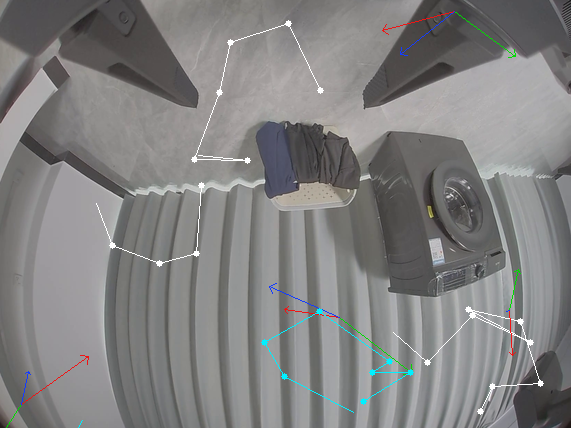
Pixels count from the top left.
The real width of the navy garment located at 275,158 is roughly 11.9 centimetres.
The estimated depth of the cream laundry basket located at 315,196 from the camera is 97.4 centimetres.
